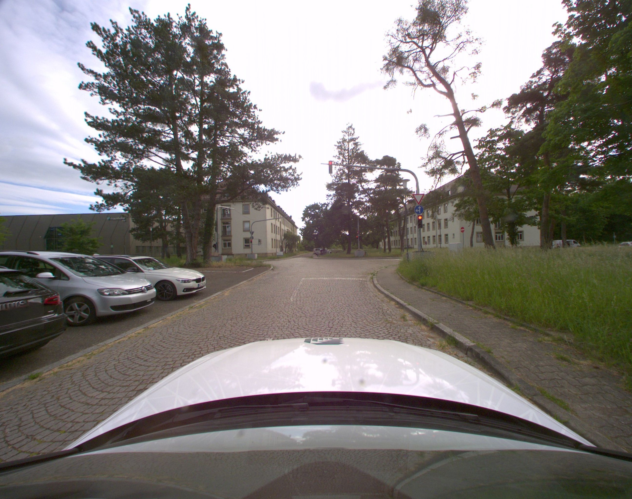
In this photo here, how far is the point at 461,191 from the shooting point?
1795cm

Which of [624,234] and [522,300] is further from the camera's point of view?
[624,234]

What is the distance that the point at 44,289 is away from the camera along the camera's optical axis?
365 centimetres

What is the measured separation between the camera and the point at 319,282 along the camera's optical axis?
11.0m

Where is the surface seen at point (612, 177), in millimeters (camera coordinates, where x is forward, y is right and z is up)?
(15362, 19003, 4509)

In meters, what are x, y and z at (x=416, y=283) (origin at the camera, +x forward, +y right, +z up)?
(8.78, 3.58, -1.32)

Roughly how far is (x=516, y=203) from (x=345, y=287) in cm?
2160

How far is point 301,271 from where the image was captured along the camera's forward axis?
1675 centimetres

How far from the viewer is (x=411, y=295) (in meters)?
7.10

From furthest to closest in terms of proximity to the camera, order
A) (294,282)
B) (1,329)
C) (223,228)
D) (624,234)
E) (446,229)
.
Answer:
(624,234)
(446,229)
(223,228)
(294,282)
(1,329)

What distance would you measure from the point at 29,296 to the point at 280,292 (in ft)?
19.8

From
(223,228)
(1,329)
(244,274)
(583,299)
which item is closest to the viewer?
(1,329)

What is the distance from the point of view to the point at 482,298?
5.43 m

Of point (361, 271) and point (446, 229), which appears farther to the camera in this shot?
point (446, 229)

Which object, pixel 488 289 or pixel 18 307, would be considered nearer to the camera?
pixel 18 307

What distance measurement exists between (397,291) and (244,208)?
172ft

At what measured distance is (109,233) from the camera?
4882 centimetres

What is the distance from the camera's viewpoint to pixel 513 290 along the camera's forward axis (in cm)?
495

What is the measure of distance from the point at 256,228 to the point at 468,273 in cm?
4587

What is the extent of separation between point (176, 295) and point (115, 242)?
5581cm

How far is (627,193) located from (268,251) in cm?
4631

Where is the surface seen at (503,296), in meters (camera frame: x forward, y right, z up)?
(5.00, 3.87, -1.00)

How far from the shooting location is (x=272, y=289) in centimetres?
924
